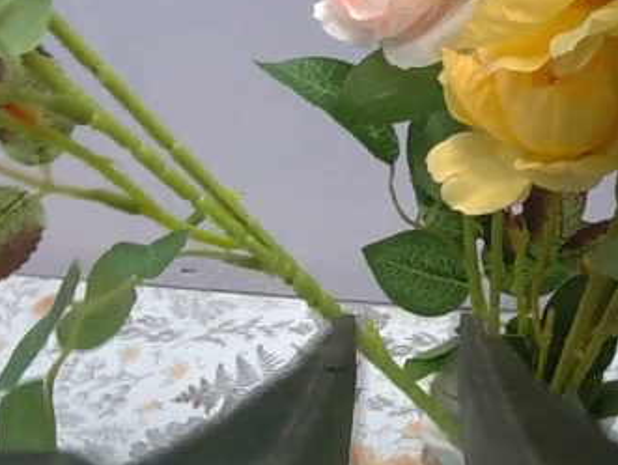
> Could you estimate how far pixel 318,269 is from the camera? Roughly is fine. Reply in plain English.
The range from the camera to pixel 318,269 is 0.72 m.
> How far off is pixel 452,228 from whoever took this picture? Roughly is fine. Reply in plain English.
As far as I can tell, pixel 452,228 is 0.25 m from the camera.
> How far apart, point to point, are pixel 144,422 and pixel 135,398? Roughly is fine. Reply in plain English.
The vector from pixel 144,422 to pixel 135,398 has a length of 0.03 m.
> So how far away from us is pixel 202,290 in this picture? Roughly is fine. Reply in plain English.
Seen from the camera, pixel 202,290 lies at a depth of 0.76 m.
> How far away does pixel 135,398 sit from the point where this was shot? Roughly is fine. Reply in plain English.
The depth of pixel 135,398 is 0.64 m.
> Tell me if pixel 542,361 is beyond 0.4 m from the camera. (Y/N)
N
